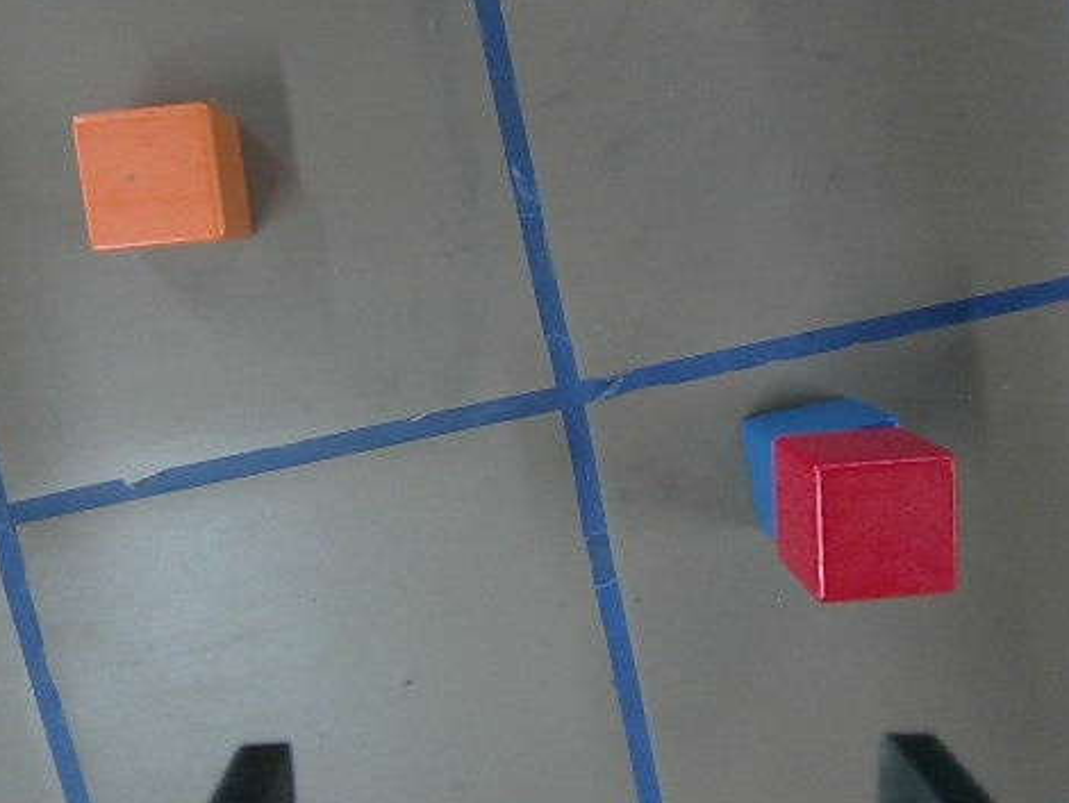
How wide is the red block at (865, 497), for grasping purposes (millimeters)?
59 millimeters
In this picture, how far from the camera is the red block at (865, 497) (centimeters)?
34.8 centimeters
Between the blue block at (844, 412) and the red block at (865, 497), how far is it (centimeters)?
7.7 centimeters
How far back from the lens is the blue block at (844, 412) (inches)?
16.5 inches
